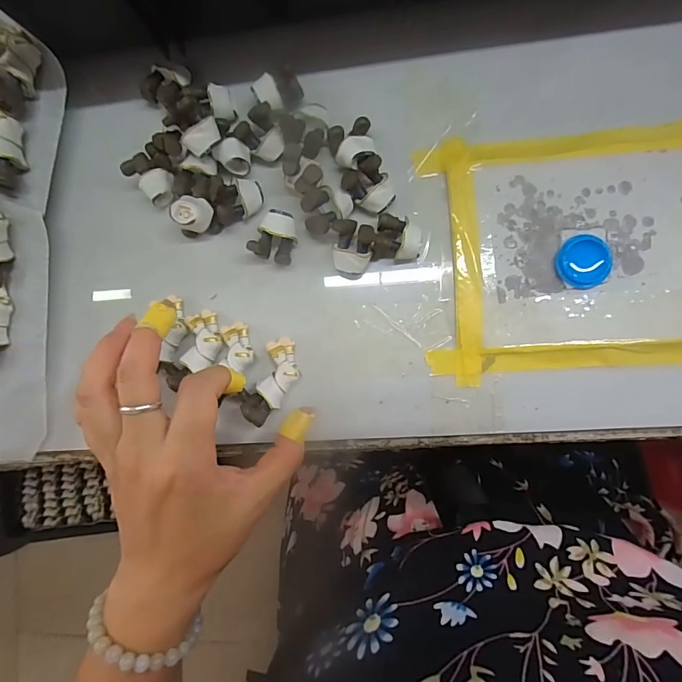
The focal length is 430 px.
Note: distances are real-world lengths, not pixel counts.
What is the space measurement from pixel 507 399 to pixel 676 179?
156 mm

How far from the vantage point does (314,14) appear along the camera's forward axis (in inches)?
11.92

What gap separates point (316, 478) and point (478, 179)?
305mm

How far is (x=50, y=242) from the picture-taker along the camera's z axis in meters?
0.26

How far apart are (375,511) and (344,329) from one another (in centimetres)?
16.7

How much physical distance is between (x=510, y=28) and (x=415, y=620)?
0.40 metres

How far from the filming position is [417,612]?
0.685 feet

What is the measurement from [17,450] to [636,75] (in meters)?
0.44

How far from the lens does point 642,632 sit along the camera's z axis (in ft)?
0.62

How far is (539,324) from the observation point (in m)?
0.25

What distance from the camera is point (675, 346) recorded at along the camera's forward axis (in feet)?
0.79

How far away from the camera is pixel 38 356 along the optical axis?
261 millimetres

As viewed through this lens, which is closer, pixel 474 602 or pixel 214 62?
pixel 474 602

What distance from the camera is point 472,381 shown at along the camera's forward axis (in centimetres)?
25.4

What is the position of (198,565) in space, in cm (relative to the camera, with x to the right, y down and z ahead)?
(-7.0, 11.1, 21.2)

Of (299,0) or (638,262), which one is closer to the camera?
(638,262)

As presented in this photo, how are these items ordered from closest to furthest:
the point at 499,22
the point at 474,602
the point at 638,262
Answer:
1. the point at 474,602
2. the point at 638,262
3. the point at 499,22

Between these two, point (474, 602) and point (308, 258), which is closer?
point (474, 602)

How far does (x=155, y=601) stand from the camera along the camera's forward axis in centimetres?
21.1

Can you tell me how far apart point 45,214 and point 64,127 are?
54mm

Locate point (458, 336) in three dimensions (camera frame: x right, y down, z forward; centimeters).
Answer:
(6.9, -0.3, 25.3)

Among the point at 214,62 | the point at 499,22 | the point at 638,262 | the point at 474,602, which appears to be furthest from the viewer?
the point at 499,22

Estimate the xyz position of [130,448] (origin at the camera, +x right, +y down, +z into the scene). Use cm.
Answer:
(-9.6, 4.9, 19.6)
